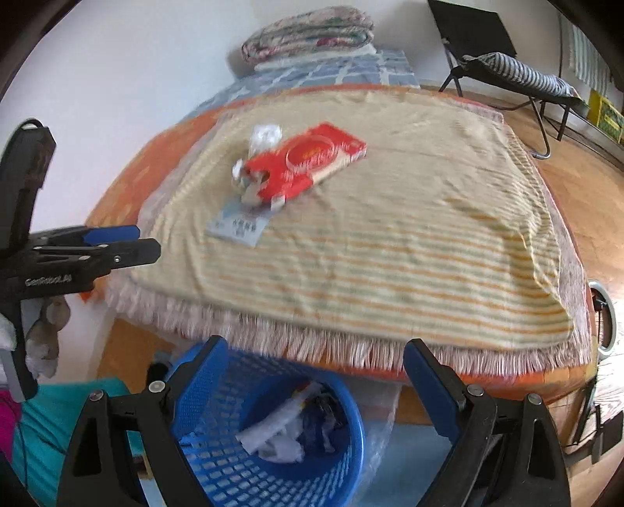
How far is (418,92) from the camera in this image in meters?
0.425

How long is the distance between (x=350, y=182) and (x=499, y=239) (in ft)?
0.574

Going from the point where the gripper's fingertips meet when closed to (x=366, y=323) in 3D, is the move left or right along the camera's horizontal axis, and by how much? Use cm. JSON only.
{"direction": "right", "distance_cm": 3.9}

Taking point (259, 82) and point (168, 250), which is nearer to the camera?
point (168, 250)

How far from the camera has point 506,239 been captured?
0.594 feet

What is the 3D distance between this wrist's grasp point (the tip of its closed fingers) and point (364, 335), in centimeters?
6.1

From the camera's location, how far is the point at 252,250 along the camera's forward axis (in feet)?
0.777

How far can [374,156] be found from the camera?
276 millimetres

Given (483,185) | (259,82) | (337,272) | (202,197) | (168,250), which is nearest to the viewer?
(337,272)

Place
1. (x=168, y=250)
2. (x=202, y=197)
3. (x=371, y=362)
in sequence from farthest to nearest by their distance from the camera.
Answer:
(x=202, y=197)
(x=168, y=250)
(x=371, y=362)

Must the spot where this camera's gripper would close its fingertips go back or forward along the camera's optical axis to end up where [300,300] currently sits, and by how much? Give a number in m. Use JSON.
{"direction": "forward", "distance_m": 0.069}

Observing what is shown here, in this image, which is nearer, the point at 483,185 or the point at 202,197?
the point at 483,185

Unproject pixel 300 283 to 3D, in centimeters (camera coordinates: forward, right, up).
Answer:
(20.7, -1.1, -1.0)

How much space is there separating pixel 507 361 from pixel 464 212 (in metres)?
0.151

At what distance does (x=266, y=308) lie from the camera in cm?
20.1

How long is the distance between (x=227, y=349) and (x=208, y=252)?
0.172m

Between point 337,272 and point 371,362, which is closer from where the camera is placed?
point 371,362

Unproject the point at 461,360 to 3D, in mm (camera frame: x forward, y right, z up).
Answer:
(152, 115, -69)

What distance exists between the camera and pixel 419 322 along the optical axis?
0.560ft

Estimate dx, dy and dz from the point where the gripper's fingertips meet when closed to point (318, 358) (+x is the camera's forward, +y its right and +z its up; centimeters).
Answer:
(4.8, 0.2, -3.1)

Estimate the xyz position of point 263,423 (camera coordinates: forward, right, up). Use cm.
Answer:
(37.2, -9.2, -28.0)

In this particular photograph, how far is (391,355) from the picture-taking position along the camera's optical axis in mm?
167

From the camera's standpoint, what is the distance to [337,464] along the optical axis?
30.5 centimetres

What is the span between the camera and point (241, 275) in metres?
0.224

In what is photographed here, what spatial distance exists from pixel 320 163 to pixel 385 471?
51.0 centimetres

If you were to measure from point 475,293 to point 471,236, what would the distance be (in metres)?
0.057

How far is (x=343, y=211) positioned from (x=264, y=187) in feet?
0.273
